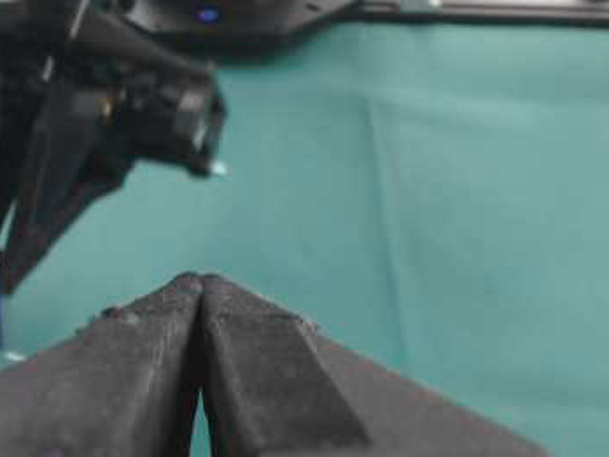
how far apart point column 387, row 323 and point column 114, row 449
[cm] Answer in JSON.
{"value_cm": 47.9}
Is point column 387, row 323 more remote from the camera than point column 326, row 426? Answer in JSON.
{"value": true}
Hey, which is nearer the camera, point column 301, row 35 or point column 114, row 449? Answer in JSON.
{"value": "point column 114, row 449"}
Is point column 20, row 130 more in the foreground than point column 480, row 228? Answer in JSON.
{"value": true}
What's the range from the camera to point column 410, row 454? [cm] Answer in JSON.
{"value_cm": 6.2}
Estimate the real-world distance between point column 20, row 130 and point column 480, row 228. [cm] Answer in JSON.
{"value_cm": 28.0}
How far would I have to move to get from point column 301, row 35 to point column 410, row 454 in a straight line? [cm] Answer in JSON.
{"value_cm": 70.5}
